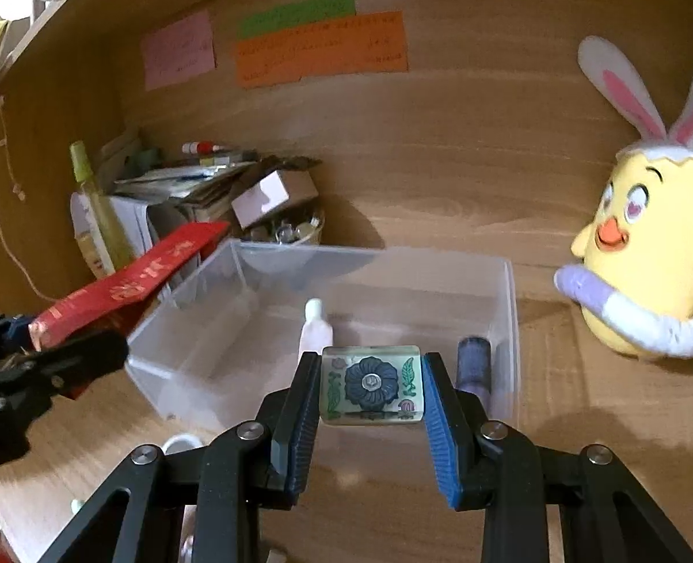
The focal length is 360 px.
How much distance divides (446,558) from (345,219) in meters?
0.365

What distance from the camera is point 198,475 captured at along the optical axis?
0.064 m

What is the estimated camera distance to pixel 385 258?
11.21 inches

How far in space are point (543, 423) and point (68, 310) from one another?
0.299 meters

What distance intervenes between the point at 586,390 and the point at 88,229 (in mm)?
572

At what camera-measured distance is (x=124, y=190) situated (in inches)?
14.51

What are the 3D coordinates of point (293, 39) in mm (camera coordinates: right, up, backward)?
(-62, 263, -321)

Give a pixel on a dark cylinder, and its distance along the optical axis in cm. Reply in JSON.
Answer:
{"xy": [472, 364], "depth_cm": 23.5}

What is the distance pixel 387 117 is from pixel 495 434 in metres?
0.340

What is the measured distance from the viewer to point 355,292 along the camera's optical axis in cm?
31.7

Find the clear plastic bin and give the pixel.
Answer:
[510, 309]

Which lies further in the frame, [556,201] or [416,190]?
[416,190]

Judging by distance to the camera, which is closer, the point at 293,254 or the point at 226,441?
the point at 226,441

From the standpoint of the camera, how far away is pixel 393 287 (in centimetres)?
30.1

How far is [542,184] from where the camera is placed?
1.031ft

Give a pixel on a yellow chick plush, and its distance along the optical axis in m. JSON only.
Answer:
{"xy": [662, 263], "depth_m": 0.170}

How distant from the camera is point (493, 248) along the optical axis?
0.374 meters

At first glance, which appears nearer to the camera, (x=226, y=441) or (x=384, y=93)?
(x=226, y=441)

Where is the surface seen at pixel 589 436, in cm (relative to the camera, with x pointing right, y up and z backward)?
(17.0, -11.1, -19.1)

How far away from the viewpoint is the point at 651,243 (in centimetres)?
17.6

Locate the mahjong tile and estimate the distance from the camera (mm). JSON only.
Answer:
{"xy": [372, 391], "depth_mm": 108}

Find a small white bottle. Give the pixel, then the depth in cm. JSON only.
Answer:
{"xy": [317, 335], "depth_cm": 29.7}
